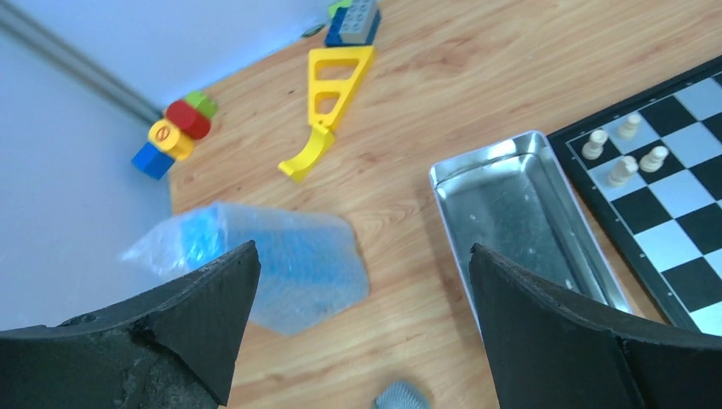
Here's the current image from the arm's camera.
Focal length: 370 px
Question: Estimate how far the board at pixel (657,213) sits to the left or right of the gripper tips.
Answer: 25.7 cm to the right

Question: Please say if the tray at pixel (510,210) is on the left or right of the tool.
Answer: Right

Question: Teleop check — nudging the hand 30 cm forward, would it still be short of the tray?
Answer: No

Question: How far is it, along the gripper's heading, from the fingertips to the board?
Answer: Around 11.9 cm

